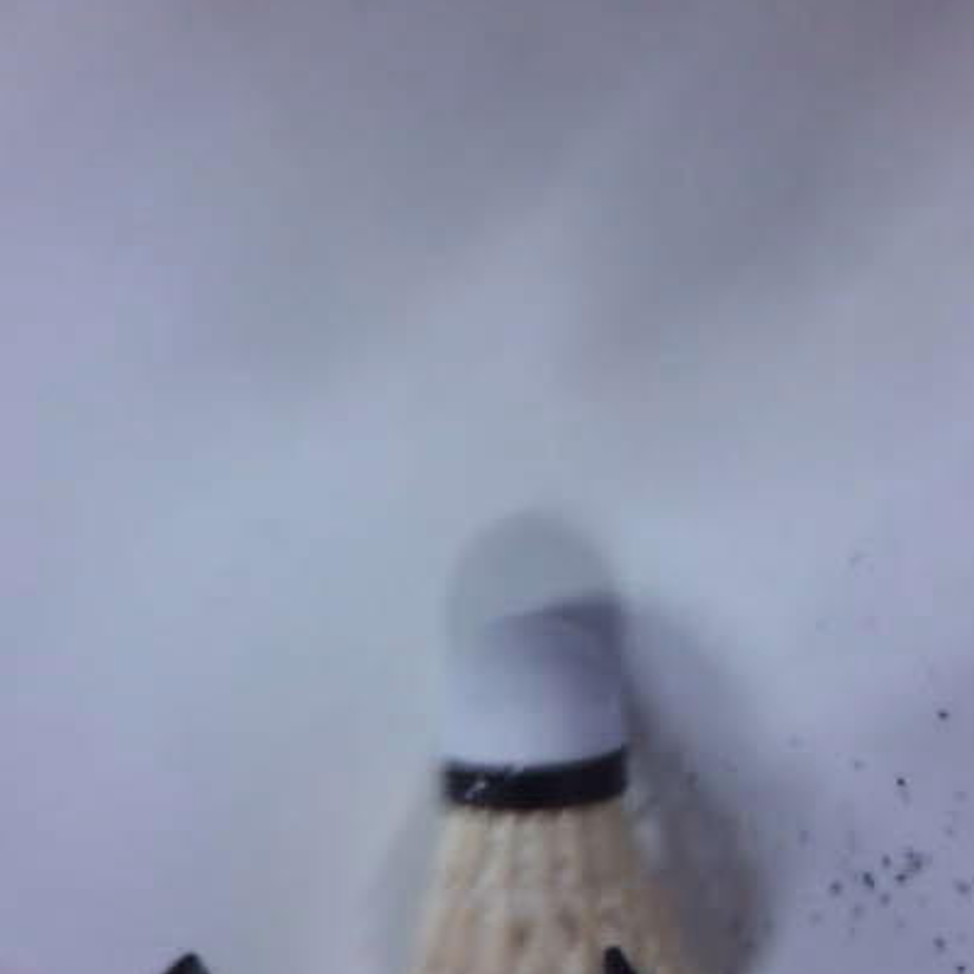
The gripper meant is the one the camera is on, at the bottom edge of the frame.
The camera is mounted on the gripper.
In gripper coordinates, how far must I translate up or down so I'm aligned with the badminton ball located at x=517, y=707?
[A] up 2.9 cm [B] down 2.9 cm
B

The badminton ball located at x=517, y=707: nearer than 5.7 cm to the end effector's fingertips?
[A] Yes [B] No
B

